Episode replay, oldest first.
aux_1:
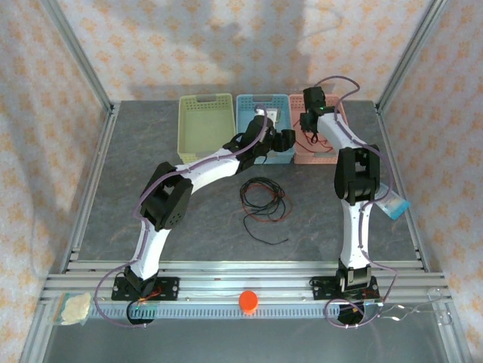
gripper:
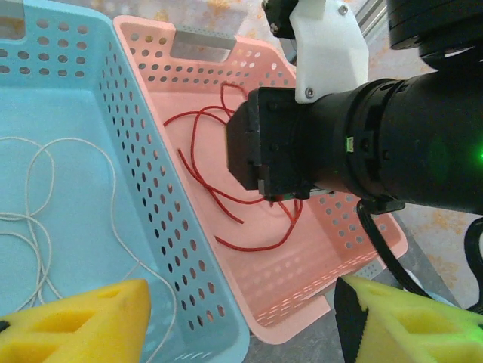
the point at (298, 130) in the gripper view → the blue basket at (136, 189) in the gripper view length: 16 centimetres
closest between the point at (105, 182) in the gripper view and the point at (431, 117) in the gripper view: the point at (431, 117) in the gripper view
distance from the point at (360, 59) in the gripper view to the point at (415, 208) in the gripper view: 42 centimetres
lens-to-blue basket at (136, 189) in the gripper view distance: 26 centimetres
